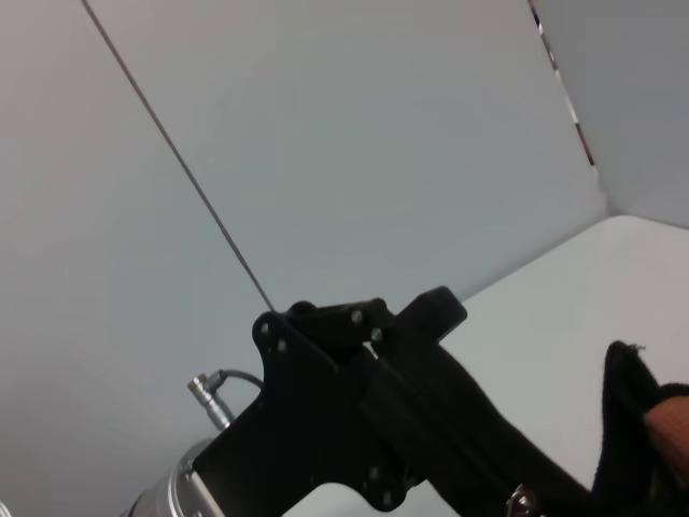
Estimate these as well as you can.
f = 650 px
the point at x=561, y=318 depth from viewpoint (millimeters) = 631
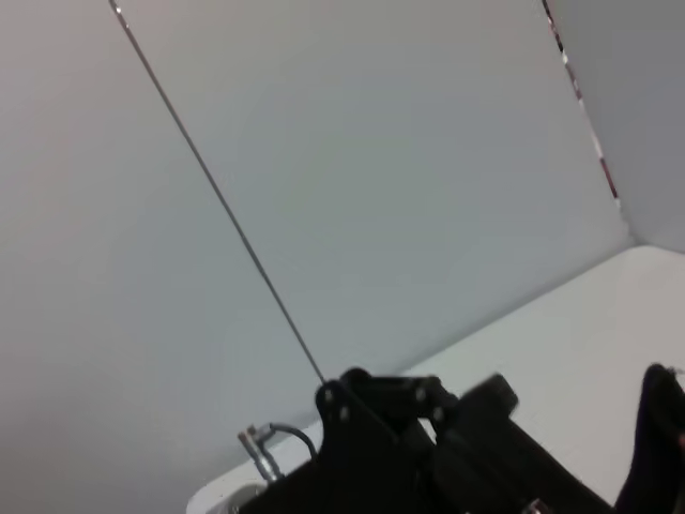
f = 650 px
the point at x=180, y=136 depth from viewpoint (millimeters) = 653
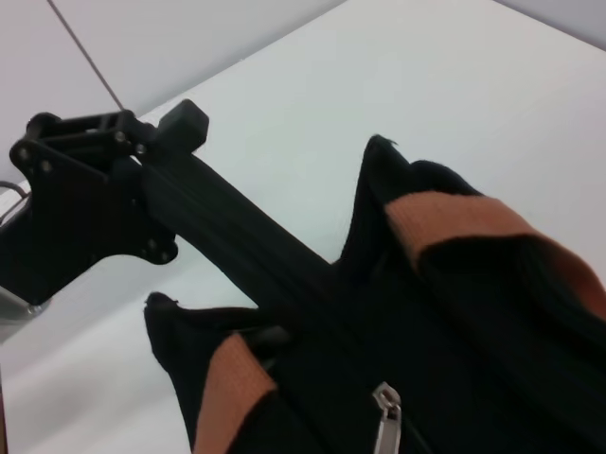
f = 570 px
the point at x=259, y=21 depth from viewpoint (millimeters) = 698
